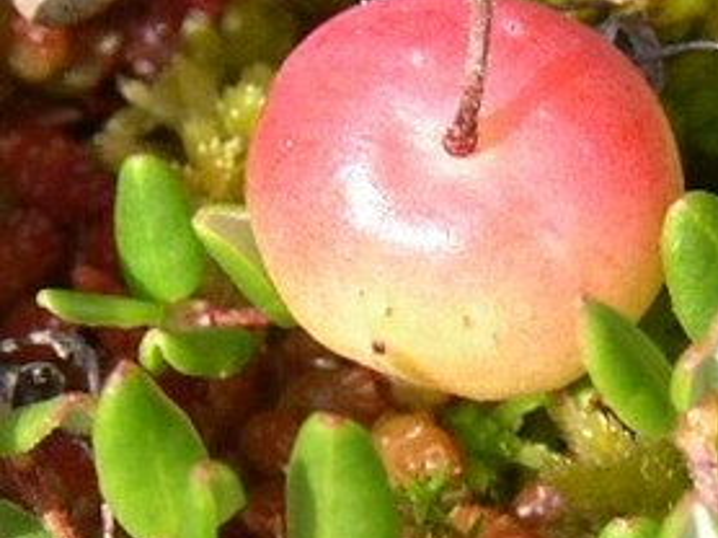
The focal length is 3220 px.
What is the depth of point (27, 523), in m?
0.10
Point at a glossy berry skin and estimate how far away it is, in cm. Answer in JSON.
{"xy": [471, 215], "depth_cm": 9.4}
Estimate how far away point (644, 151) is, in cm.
9.6
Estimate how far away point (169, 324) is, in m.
0.10
